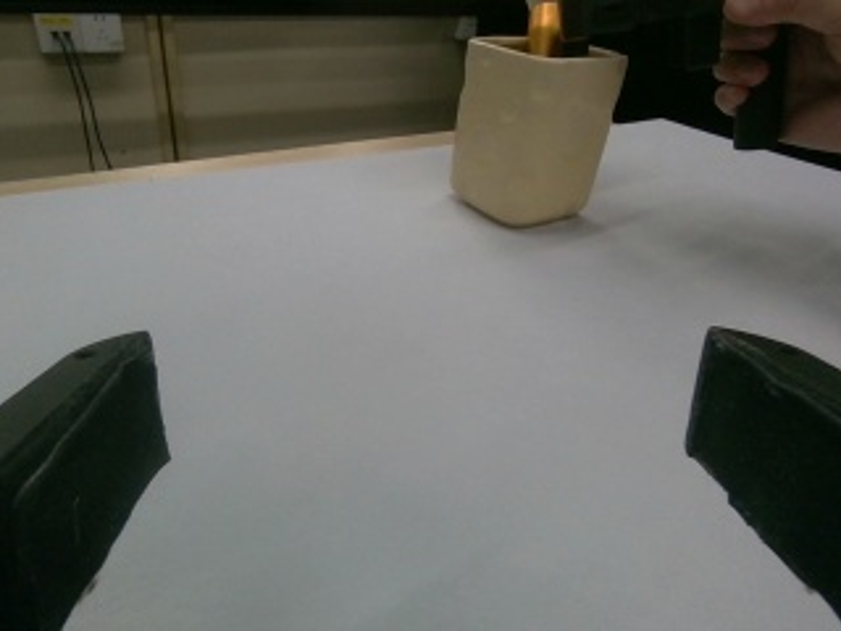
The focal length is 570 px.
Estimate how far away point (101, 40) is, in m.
1.251
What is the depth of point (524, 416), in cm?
23.5
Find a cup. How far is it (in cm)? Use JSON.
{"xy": [537, 109], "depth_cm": 33.9}
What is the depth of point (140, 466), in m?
0.083
